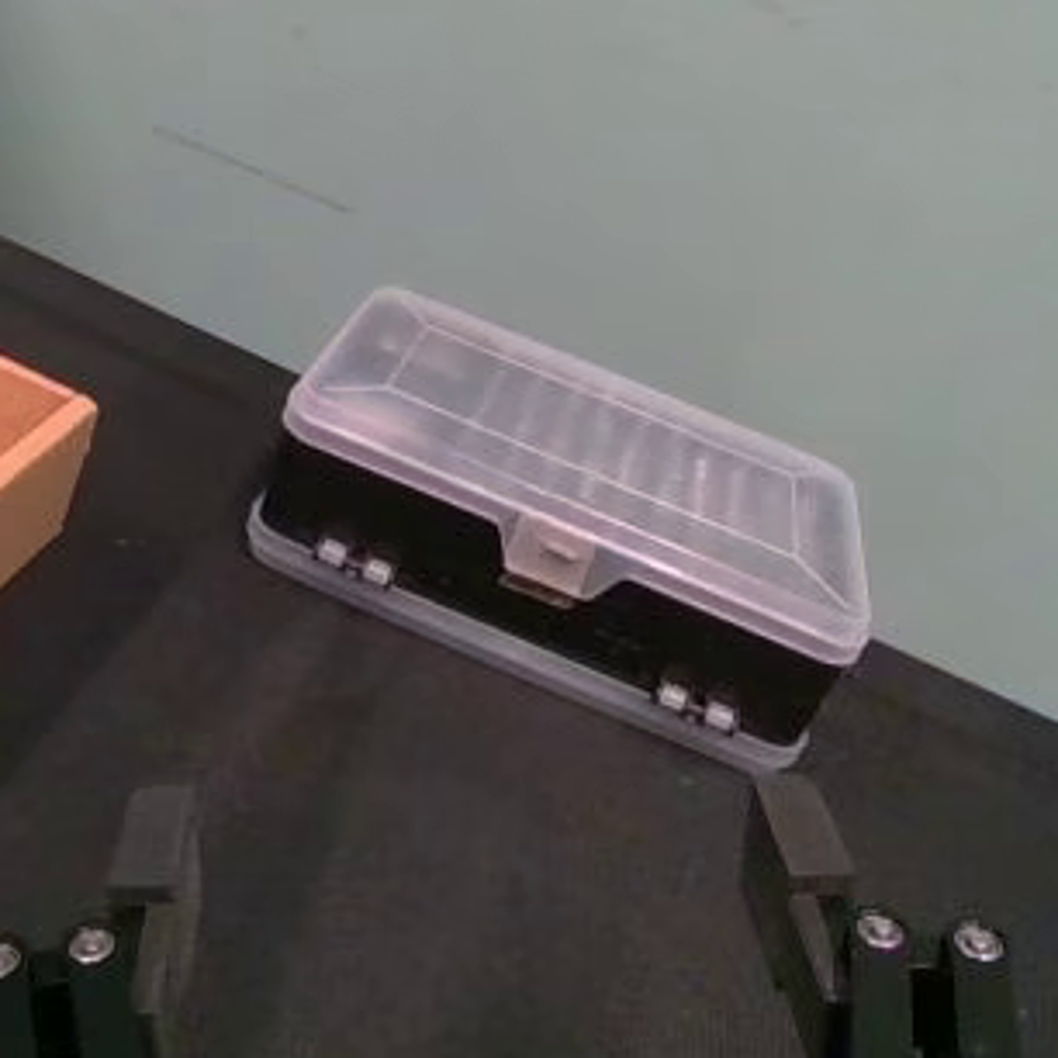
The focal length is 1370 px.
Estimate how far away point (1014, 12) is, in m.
0.585
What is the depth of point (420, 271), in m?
0.726
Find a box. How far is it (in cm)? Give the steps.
Location: (478, 485)
Opposite edges: (288, 408), (863, 648)
Apparent span = √((863 - 288)² + (648 - 408)²) = 623 px
Physical span ≈ 15.3 cm
Depth = focal length · physical span / apparent span = 1370 · 15.3 / 623 = 33.6 cm
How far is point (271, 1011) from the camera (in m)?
0.246
